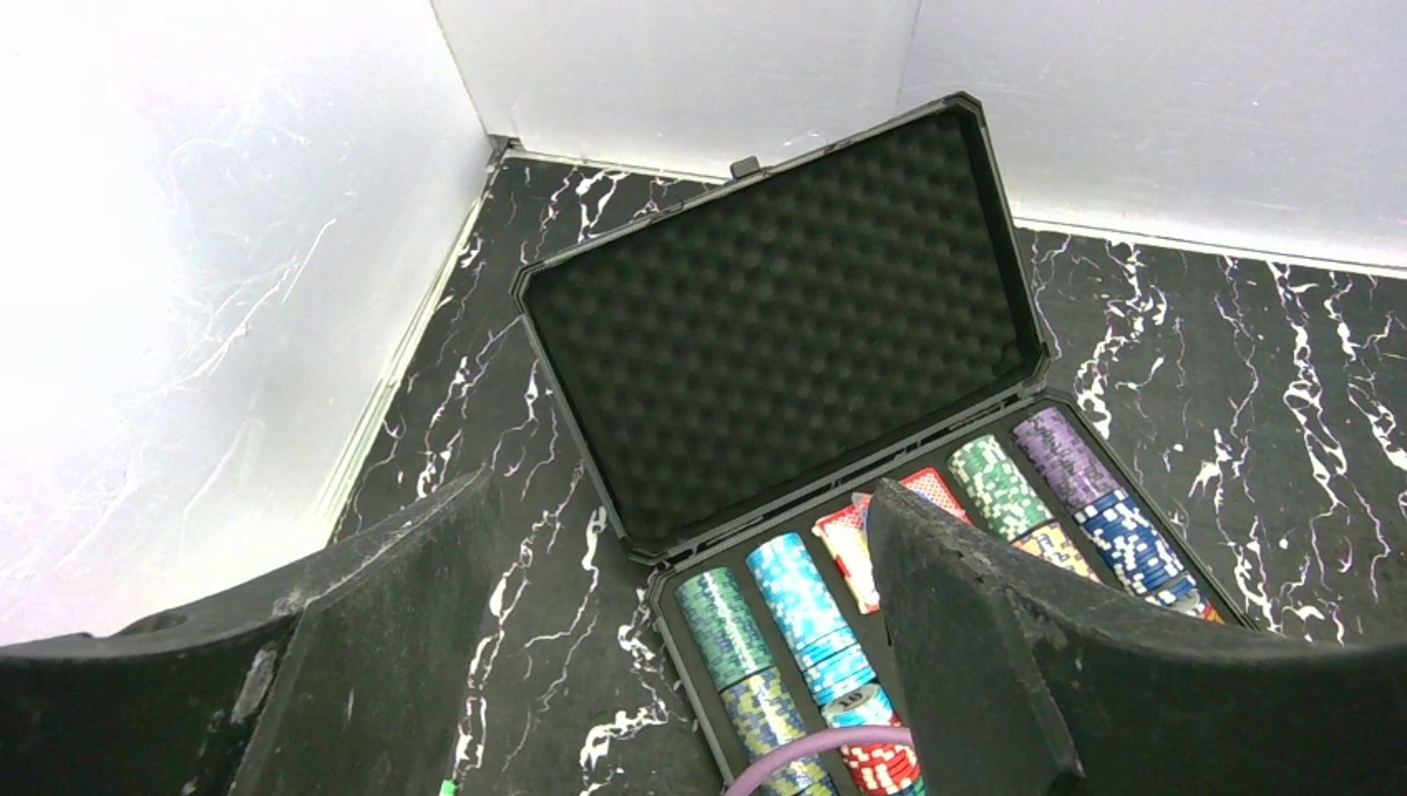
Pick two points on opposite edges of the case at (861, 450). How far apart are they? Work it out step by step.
Physical size ≈ 32.2 cm
Edges: (632, 553), (1046, 369)
Apparent size = √((1046 - 632)² + (553 - 369)²) = 453 px
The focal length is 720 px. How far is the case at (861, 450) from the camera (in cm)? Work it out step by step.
Depth = focal length · physical size / apparent size = 720 · 32.2 / 453 = 51.2 cm
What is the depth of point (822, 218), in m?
0.480
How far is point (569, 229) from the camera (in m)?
0.679
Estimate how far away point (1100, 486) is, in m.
0.462
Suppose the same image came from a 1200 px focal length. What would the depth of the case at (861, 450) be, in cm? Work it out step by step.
Depth = focal length · physical size / apparent size = 1200 · 32.2 / 453 = 85.3 cm
